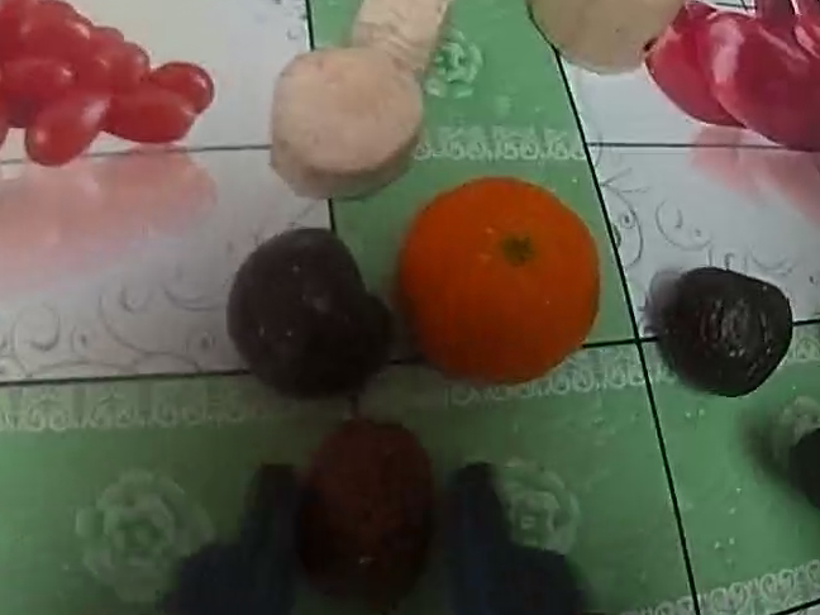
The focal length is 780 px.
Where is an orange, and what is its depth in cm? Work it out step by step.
Pixel: (497, 268)
Endpoints: (498, 177), (498, 382)
Apparent size = 382 - 177 = 205 px
Actual size ≈ 3.4 cm
Depth = focal length · actual size / apparent size = 780 · 3.4 / 205 = 12.9 cm
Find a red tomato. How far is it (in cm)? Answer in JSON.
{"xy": [62, 132], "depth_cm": 14.8}
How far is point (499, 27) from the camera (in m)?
0.174
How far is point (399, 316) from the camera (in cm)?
14.2
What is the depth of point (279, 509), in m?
0.108
